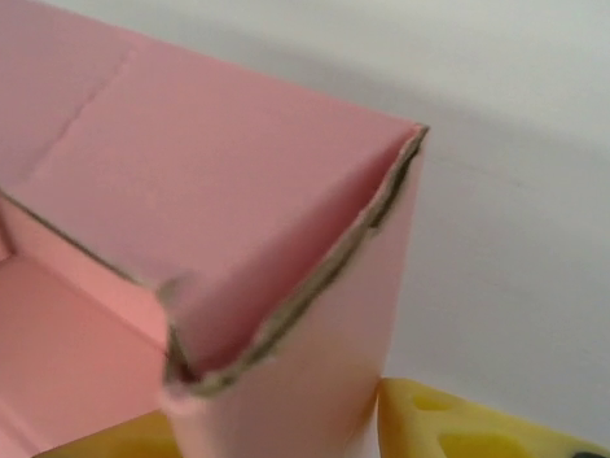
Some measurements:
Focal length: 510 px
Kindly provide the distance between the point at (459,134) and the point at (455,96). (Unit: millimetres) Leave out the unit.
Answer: 27
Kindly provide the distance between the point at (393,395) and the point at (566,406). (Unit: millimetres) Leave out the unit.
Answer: 196
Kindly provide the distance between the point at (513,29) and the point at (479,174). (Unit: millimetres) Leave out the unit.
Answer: 114
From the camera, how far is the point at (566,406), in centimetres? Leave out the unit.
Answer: 23.9
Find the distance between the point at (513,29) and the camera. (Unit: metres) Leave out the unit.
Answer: 0.326
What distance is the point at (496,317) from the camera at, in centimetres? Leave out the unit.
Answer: 25.7
